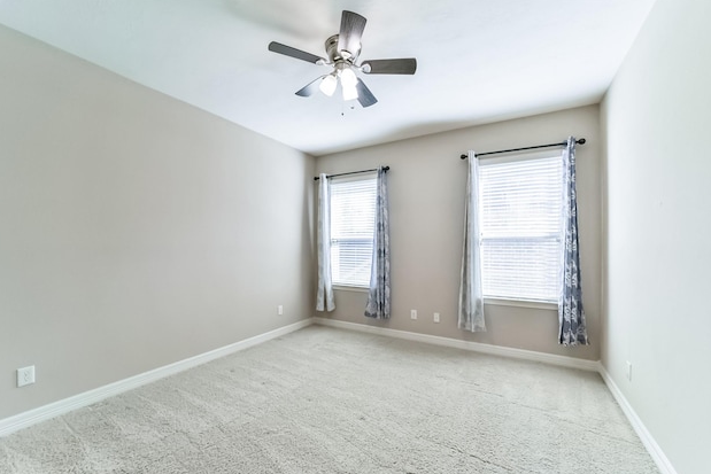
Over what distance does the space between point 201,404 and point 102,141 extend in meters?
2.23

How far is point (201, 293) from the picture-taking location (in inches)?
123

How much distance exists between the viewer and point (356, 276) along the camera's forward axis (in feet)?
14.3

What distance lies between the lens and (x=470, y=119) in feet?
11.1

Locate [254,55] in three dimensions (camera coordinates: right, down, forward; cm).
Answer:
(-75, -135, 223)

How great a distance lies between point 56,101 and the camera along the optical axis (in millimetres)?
2181

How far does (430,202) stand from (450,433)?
2.55 metres

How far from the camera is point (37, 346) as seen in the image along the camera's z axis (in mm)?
2071

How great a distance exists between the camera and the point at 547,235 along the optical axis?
3136mm

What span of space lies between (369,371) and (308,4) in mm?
2957

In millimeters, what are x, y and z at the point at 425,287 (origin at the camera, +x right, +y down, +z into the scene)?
(898, 650, 3815)

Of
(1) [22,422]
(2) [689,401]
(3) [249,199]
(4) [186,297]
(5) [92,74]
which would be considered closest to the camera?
(2) [689,401]

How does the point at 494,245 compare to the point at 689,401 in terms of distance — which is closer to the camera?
the point at 689,401

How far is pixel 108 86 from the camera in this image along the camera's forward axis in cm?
244

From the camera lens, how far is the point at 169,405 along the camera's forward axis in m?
2.27

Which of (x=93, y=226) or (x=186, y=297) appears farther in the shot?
(x=186, y=297)

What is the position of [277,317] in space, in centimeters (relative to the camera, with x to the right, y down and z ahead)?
(-106, 110, 406)

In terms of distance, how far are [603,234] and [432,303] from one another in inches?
73.9

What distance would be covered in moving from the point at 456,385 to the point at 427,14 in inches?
111

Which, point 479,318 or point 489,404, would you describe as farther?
point 479,318

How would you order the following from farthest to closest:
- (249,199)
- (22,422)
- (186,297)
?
(249,199), (186,297), (22,422)

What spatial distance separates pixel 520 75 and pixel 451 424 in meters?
2.77

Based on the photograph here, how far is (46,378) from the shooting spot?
6.91 feet
